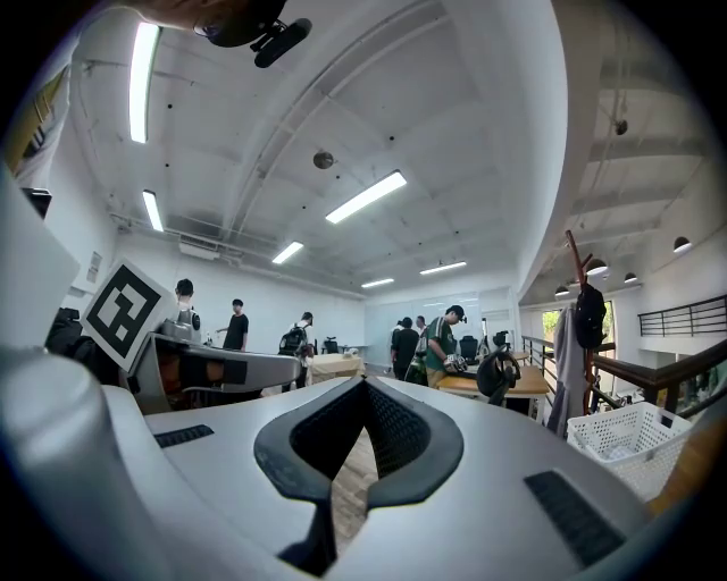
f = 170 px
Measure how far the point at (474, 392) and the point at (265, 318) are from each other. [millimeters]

approx. 4558 millimeters

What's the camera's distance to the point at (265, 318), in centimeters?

approx. 405.3 centimeters

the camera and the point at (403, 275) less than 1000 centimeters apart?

yes

